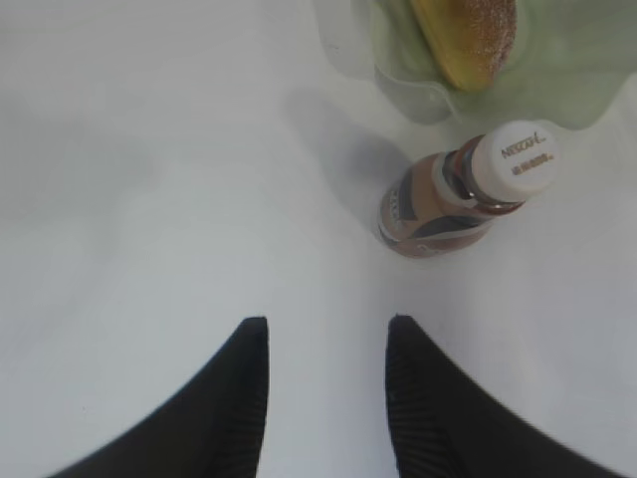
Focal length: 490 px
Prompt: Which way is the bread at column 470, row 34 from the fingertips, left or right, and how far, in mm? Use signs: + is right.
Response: +96

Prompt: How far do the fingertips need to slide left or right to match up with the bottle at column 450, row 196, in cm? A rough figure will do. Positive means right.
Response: +6

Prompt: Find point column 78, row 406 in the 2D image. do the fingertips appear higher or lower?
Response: higher

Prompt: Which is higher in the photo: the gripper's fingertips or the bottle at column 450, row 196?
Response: the bottle at column 450, row 196

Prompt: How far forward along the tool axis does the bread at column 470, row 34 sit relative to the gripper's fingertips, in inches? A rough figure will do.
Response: 10

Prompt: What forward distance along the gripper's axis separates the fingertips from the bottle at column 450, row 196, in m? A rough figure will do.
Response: 0.13

